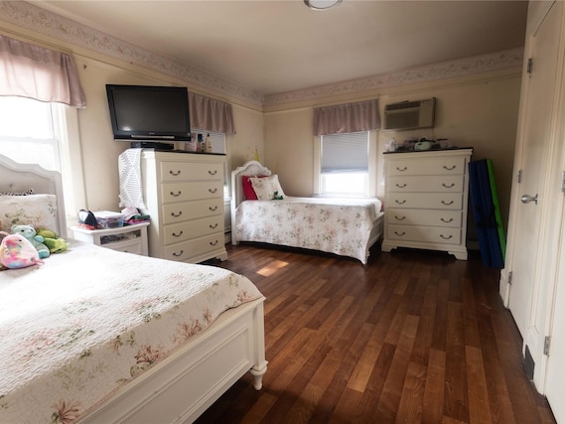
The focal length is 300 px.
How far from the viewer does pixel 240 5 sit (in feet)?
7.58

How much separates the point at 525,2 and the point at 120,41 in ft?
11.5

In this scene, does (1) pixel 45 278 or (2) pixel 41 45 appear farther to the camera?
(2) pixel 41 45

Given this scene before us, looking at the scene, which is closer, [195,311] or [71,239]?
[195,311]

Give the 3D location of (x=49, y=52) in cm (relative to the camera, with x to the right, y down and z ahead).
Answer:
(-181, -124, 230)

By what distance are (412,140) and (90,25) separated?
3650mm

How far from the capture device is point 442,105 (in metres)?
3.76

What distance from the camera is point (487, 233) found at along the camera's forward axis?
318 centimetres

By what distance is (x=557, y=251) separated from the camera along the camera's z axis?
52.0 inches

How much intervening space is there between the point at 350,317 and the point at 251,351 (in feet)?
3.14

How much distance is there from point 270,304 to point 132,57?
2.74 meters

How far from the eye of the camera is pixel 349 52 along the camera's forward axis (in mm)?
3246

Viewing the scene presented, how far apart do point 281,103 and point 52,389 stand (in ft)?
15.3

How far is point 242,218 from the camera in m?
4.06

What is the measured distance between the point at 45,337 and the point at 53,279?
1.82ft

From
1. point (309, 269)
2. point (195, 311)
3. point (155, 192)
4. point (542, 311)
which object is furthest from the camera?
point (309, 269)

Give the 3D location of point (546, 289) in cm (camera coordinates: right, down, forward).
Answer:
(125, 37, 143)

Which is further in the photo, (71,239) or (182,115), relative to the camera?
(182,115)

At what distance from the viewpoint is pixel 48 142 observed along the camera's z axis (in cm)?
241

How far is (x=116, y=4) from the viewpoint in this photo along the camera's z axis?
2265mm

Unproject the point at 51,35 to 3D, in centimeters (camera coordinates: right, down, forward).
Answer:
(-183, -140, 235)

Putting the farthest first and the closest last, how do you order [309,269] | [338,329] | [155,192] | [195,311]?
[309,269], [155,192], [338,329], [195,311]

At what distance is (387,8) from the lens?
2.41 meters
